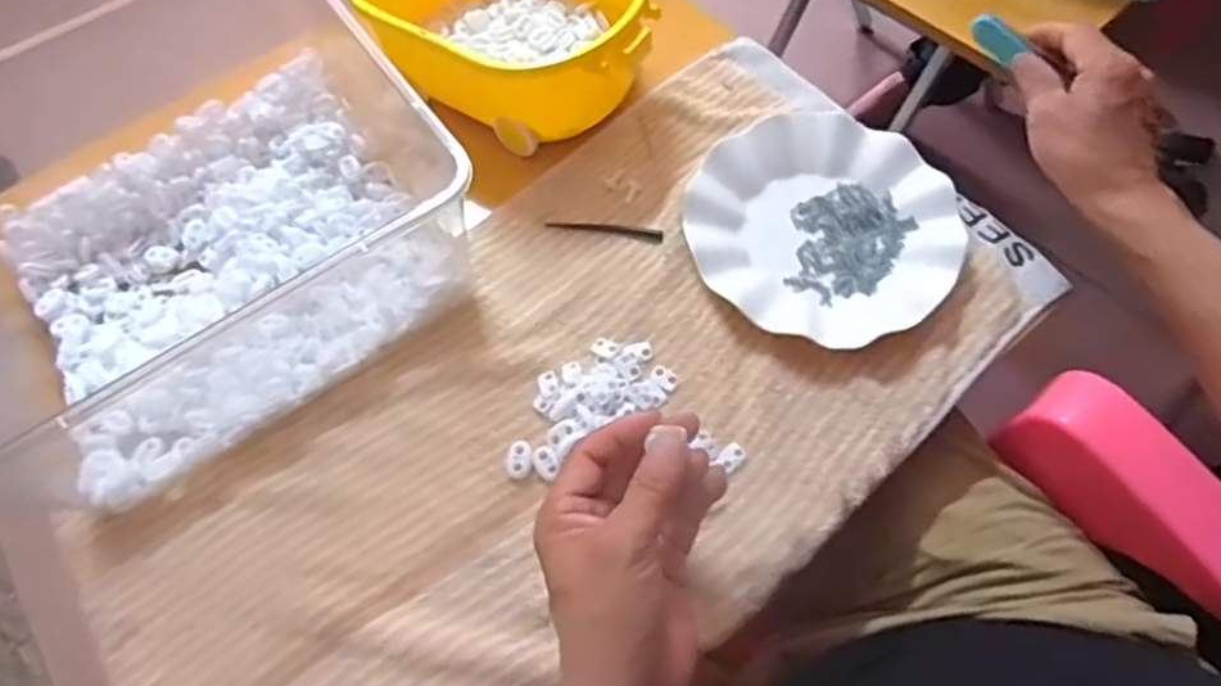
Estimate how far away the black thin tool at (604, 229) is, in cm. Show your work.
Edges: (547, 221), (664, 238)
True size parallel to the image plane ~ 8.6 cm
Size in pixels = sqrt((664 - 547)**2 + (238 - 221)**2) = 118 px
Focal length ~ 780 px
Distance = focal length * true size / size in pixels = 780 * 8.6 / 118 = 56.8 cm
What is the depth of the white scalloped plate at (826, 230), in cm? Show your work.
Edges: (682, 230), (966, 230)
True size parallel to the image plane ~ 20.0 cm
Size in pixels = 966 - 682 = 284 px
Distance = focal length * true size / size in pixels = 780 * 20.0 / 284 = 54.9 cm
